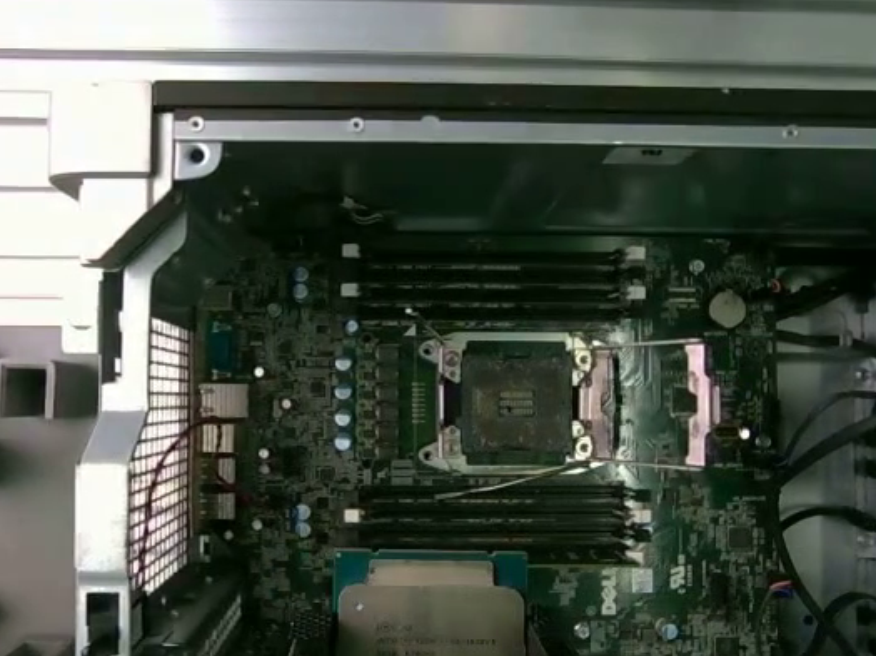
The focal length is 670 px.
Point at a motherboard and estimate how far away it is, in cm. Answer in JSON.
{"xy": [549, 398], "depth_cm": 35.1}
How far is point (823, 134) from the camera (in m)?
0.21
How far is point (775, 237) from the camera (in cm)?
35.7
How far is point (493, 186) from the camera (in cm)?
26.8
